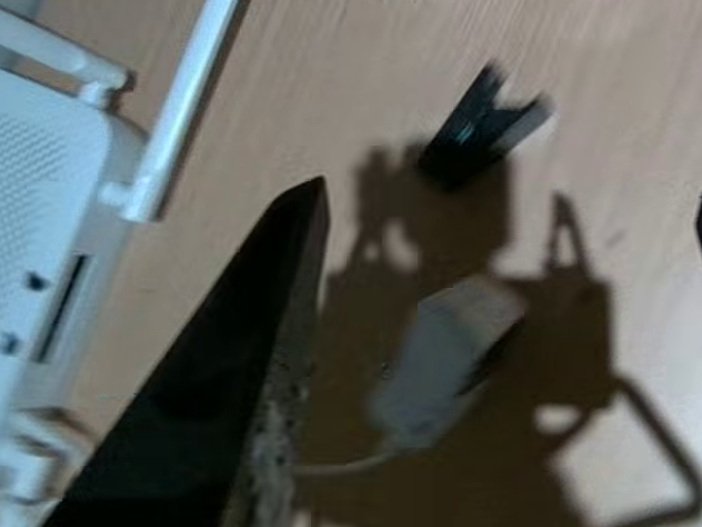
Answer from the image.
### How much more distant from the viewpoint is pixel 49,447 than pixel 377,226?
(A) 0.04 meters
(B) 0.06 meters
B

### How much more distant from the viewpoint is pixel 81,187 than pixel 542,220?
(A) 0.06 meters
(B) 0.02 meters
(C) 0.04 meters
A

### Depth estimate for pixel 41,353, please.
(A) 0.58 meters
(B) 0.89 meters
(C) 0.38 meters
C

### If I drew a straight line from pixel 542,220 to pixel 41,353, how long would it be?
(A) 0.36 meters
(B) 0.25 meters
B

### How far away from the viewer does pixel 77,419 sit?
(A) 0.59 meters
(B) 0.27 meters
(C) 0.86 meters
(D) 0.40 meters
D

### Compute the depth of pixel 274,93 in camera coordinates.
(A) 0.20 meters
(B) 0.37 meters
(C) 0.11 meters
B

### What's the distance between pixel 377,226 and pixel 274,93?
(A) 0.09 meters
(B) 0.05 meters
A

